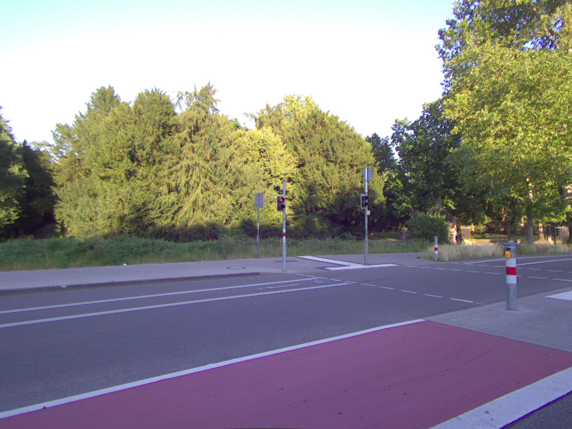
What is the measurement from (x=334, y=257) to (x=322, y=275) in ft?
21.2

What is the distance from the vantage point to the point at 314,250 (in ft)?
68.9

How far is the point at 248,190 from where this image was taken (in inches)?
1373

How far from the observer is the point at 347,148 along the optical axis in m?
39.8

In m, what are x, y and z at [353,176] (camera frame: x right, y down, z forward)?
(7.24, -3.91, 38.44)

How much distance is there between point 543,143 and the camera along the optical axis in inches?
977

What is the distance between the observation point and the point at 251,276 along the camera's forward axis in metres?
11.6

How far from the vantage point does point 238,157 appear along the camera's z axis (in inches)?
1462

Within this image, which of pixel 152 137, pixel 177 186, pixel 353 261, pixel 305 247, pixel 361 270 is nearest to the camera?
pixel 361 270

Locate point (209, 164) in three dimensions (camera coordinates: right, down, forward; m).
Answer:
(-7.75, -4.80, 35.32)

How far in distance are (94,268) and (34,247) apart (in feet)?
11.8

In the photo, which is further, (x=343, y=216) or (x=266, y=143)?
(x=343, y=216)

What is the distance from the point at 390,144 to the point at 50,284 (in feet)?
190

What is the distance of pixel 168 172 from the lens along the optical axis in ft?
113

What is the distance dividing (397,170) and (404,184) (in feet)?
8.59

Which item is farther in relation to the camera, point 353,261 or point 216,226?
point 216,226

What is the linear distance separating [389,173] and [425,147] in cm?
605

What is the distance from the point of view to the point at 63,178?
1564 inches

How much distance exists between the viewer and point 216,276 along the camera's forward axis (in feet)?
38.6

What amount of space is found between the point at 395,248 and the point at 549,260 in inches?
377

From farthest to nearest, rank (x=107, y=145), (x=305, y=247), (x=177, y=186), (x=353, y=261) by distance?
(x=177, y=186), (x=107, y=145), (x=305, y=247), (x=353, y=261)

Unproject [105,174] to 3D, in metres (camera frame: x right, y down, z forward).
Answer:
(-17.60, -3.75, 33.54)

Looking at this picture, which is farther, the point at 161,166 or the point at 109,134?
the point at 161,166
